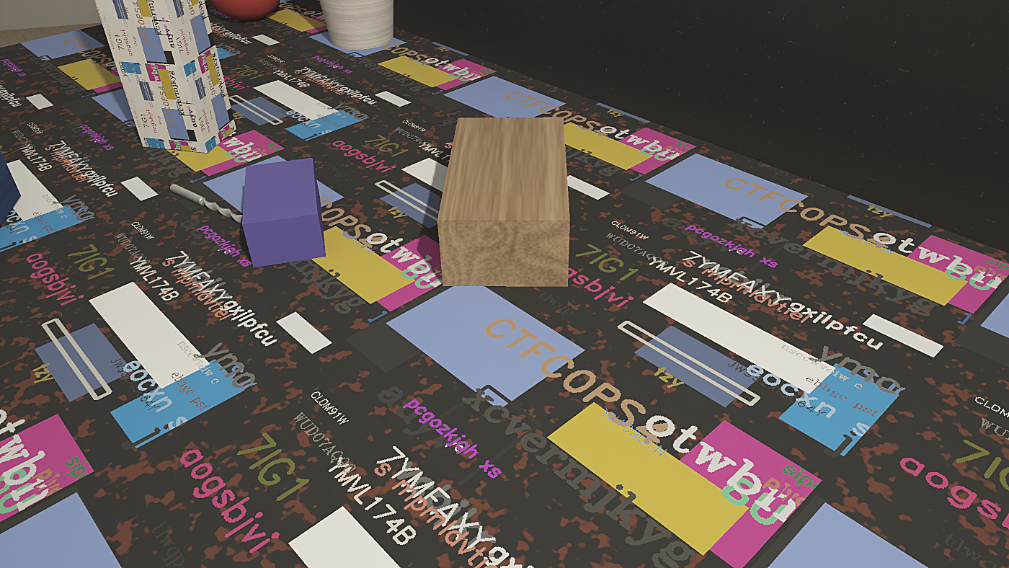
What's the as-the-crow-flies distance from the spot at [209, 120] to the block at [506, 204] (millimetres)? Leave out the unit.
239
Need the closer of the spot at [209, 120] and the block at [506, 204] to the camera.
block at [506, 204]
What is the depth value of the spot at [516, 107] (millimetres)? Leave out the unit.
536
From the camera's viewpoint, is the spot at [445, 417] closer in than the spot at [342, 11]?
Yes
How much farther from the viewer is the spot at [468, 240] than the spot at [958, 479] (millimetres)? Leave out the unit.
83
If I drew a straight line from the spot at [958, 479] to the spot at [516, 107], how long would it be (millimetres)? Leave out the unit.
363
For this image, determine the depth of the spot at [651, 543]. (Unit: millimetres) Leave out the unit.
251
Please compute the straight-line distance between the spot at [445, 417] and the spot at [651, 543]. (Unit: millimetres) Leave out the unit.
92
